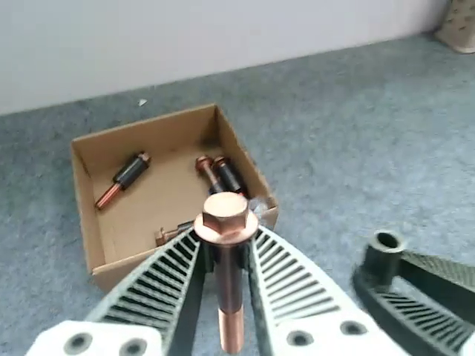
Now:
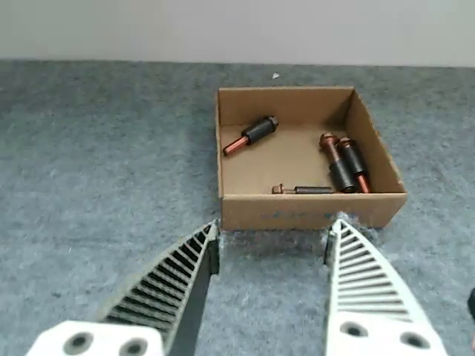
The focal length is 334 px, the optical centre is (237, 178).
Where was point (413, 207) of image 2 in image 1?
[293, 208]
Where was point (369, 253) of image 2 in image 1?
on the gripper
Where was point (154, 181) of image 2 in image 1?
[23, 263]
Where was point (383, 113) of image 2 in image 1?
[253, 118]
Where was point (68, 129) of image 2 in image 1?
out of view
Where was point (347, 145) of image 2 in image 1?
[222, 164]
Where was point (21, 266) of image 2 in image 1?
out of view
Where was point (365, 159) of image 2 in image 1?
[242, 174]
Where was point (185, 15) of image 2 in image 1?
[19, 63]
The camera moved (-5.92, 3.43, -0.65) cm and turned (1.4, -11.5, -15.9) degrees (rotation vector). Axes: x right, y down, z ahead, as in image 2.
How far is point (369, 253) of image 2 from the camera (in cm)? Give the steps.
In image 1: it moves with the camera, so can't triangulate
Depth ≈ 10.3 cm
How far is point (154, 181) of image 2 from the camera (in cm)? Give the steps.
In image 1: (23, 263)
Lens distortion: small
With the camera's turn undone = (23, 263) rotated by (-1.4, 11.5, 15.9) degrees = (92, 215)
Parallax in x = 92 - 154 = -62 px
Pixels from centre = 92 - 237 = -145 px
Depth = (focal length × move right - pixels from centre × move ahead) / parallax = (334 × (-5.92) - (-145) × (-0.65)) / (-62) = (-1977.28 - 94.25) / (-62) = -2071.53 / (-62) = 33.4 cm
